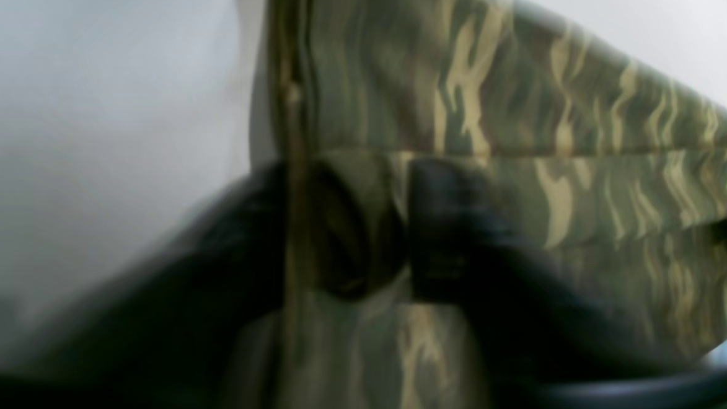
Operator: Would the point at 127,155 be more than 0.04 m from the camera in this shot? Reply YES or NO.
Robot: YES
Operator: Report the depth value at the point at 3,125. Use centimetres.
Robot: about 7 cm
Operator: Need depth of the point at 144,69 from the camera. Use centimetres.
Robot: about 8 cm
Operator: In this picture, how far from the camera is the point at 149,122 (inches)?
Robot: about 3 in
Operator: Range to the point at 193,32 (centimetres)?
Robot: about 9 cm
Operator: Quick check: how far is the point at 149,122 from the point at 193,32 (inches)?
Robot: about 1 in
